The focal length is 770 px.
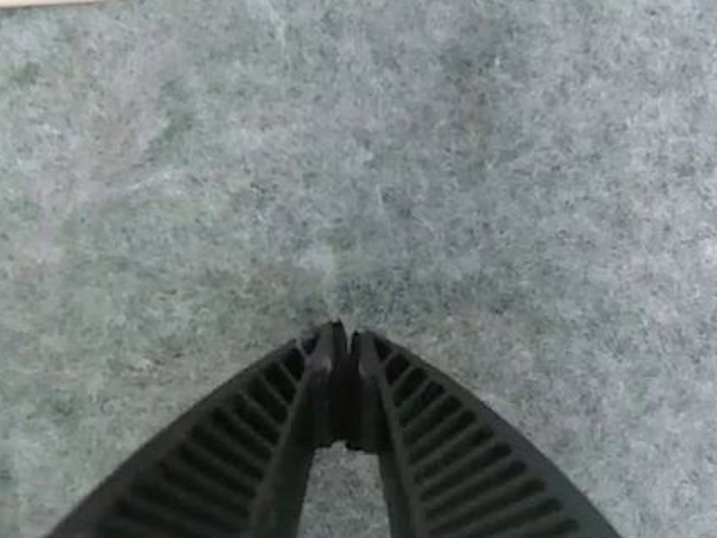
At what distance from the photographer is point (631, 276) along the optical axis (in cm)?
16.0

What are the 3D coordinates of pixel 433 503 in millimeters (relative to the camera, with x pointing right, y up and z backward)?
(9, -27, -92)

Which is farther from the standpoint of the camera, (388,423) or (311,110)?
(311,110)

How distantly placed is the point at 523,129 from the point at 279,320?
0.07m

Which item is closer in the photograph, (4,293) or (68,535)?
(68,535)

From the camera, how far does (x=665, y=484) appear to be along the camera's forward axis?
0.506 ft

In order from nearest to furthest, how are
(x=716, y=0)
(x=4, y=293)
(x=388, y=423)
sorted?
(x=388, y=423), (x=4, y=293), (x=716, y=0)

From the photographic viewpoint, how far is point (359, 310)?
149 mm

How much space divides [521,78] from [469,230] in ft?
0.12

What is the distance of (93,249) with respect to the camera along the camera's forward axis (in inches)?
5.62

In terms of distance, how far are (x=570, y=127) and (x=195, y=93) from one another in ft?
0.26

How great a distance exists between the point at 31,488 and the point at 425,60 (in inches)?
4.32

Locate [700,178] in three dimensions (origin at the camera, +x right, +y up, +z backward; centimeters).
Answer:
(7.5, 2.0, -16.6)

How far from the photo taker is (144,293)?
0.14m

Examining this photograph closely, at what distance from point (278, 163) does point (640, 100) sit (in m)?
0.08

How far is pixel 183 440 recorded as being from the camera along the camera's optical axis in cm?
9.7

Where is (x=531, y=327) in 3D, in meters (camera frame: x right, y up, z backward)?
(0.035, -0.012, -0.155)

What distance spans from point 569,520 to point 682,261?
9.3 cm

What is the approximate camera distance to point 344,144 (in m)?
0.15

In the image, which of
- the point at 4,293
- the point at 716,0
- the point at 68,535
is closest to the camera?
the point at 68,535

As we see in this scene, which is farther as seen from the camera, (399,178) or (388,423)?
(399,178)

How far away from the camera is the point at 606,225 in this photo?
16.1 centimetres

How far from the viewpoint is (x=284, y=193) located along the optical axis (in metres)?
0.15
